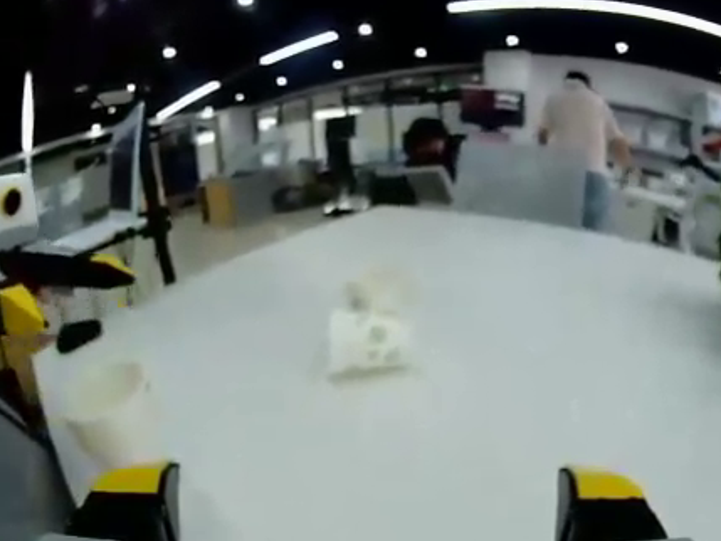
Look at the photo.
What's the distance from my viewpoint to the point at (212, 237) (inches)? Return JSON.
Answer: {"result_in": 185.9}
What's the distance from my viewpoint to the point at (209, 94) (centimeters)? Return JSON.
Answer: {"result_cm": 534.0}
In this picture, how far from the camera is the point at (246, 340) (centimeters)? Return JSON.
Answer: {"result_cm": 45.1}
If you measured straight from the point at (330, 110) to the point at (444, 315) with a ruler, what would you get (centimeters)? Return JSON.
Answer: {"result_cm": 585.8}
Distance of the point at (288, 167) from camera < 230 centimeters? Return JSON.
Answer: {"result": false}
